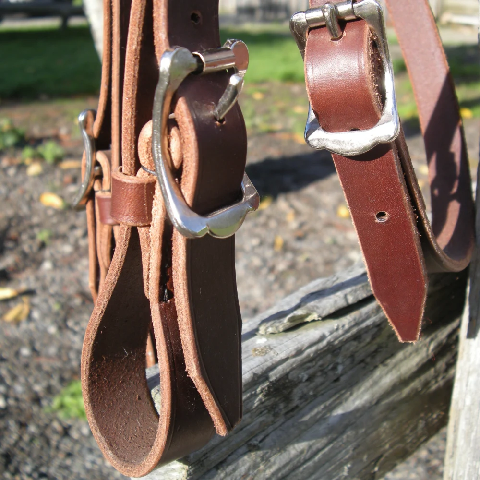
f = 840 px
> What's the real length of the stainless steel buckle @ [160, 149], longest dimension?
1.8 inches.
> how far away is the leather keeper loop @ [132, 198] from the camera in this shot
9.1 inches.
